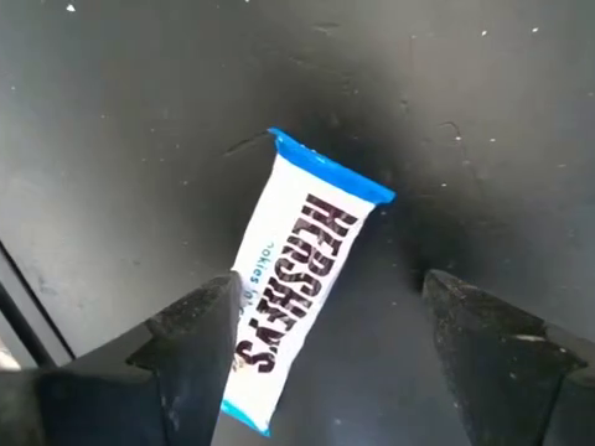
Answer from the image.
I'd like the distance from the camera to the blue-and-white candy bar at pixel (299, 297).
10.2 centimetres.
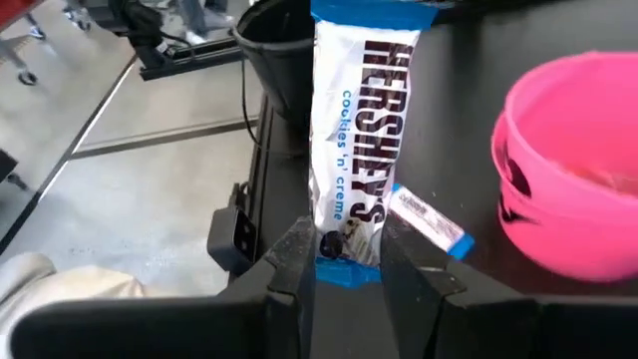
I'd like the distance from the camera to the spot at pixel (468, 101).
41.3 centimetres.
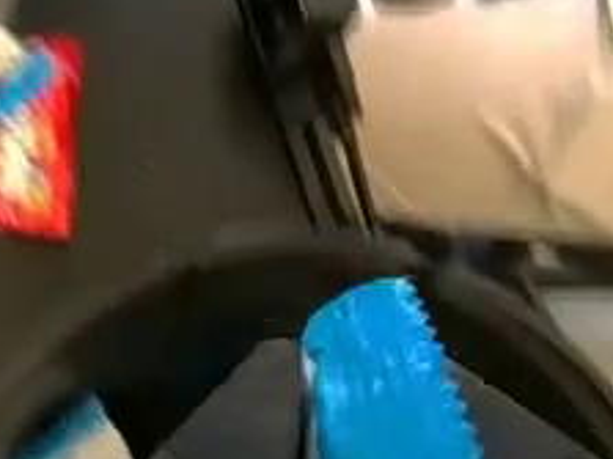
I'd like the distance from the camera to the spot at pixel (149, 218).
35.0 centimetres.
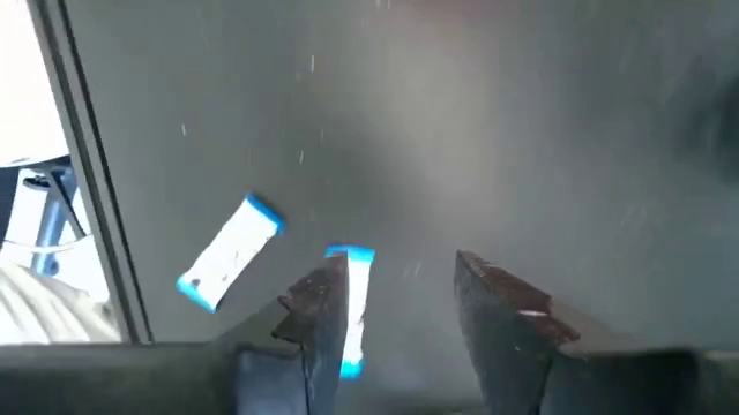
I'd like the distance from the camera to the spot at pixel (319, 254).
27.7 centimetres.
